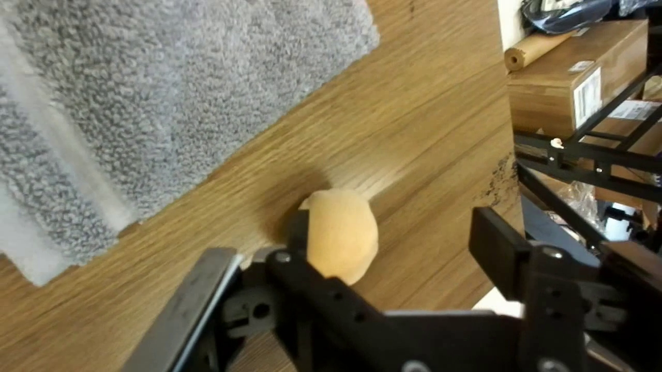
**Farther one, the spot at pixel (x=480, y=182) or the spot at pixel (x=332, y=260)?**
the spot at pixel (x=480, y=182)

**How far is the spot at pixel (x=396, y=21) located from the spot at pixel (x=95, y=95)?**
0.145 meters

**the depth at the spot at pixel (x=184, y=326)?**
0.089 meters

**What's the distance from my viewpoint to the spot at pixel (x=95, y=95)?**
0.133 meters

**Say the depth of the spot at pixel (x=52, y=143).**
0.129 meters

